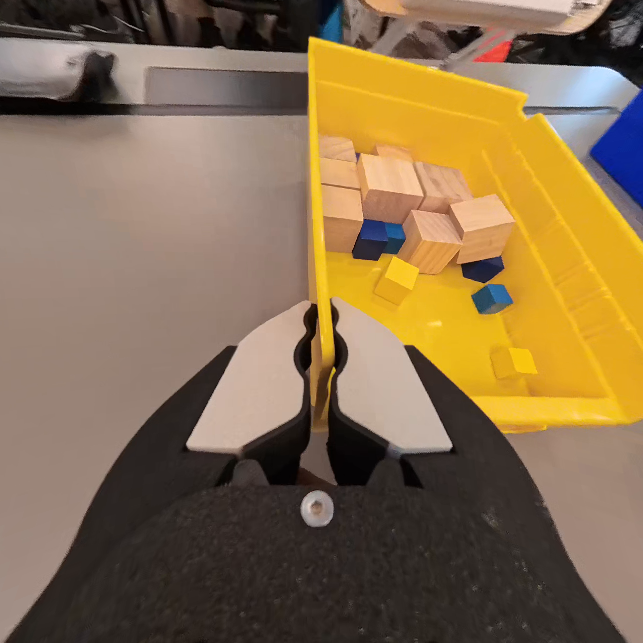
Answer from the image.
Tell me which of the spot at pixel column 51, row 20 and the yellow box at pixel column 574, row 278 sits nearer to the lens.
yellow box at pixel column 574, row 278
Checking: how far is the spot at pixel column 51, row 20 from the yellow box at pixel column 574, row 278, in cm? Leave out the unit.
292.0
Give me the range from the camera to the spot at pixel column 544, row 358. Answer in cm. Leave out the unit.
21.5
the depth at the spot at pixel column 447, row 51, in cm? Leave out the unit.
221.1
